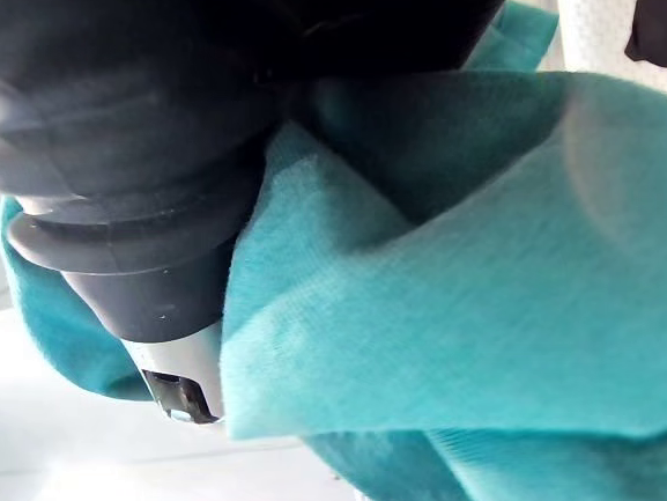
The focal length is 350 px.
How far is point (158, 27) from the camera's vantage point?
3.3cm

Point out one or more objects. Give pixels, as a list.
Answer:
- small black cloth (666, 19)

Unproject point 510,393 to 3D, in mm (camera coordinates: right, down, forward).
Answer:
(23, 19, 45)

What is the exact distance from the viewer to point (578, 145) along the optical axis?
52 mm

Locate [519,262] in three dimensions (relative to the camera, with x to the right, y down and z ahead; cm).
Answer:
(2.4, 0.2, 4.6)

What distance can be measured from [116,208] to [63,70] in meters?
0.020

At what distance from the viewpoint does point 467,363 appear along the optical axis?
45 millimetres

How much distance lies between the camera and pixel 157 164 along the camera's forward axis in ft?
0.138

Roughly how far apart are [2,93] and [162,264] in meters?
0.027

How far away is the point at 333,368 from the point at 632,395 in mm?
37

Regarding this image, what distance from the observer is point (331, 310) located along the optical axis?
4.9 centimetres

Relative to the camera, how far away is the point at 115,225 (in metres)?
0.049

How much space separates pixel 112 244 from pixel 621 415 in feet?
0.234

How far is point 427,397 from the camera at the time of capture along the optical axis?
47 millimetres

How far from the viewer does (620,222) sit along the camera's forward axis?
4.5cm
